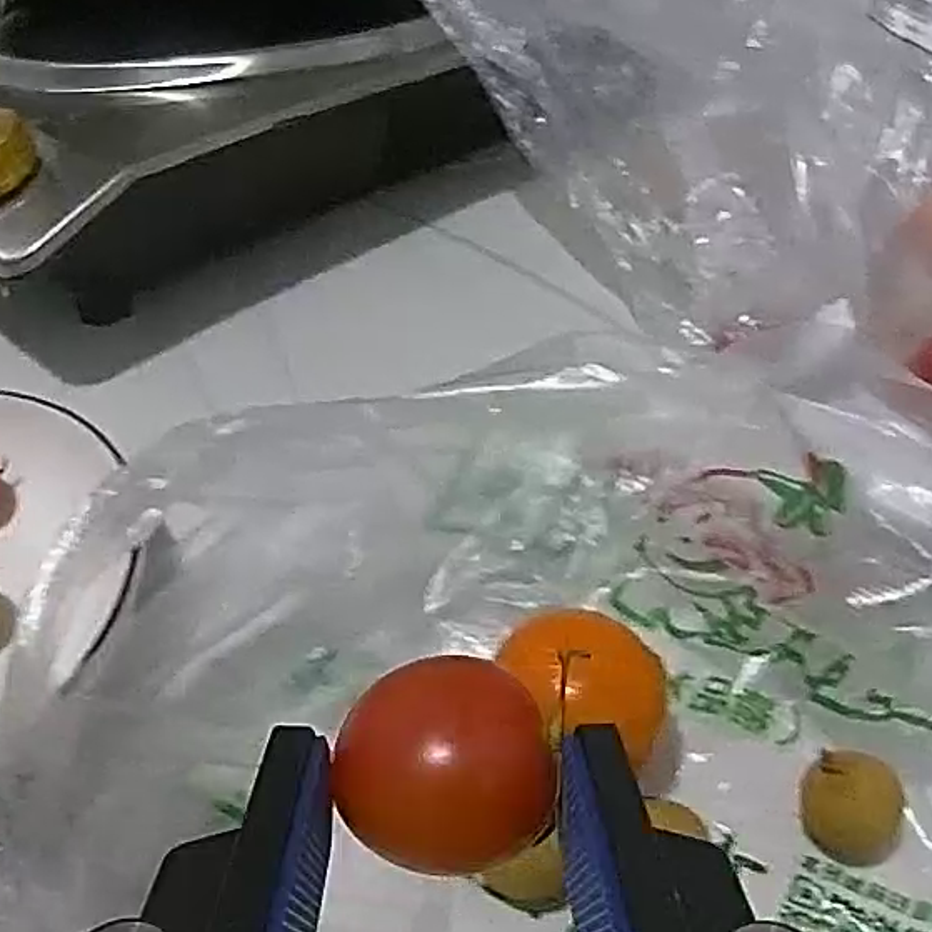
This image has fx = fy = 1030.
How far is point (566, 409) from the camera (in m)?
0.275
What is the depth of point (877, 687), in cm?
23.5
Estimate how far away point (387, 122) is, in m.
0.463
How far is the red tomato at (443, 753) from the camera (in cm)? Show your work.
Actual size ≈ 2.7 cm
Edge pixels: (443, 656), (443, 874)
Size in pixels = 874 − 656 = 218 px
Depth = focal length × actual size / size in pixels = 1030 × 2.7 / 218 = 12.8 cm
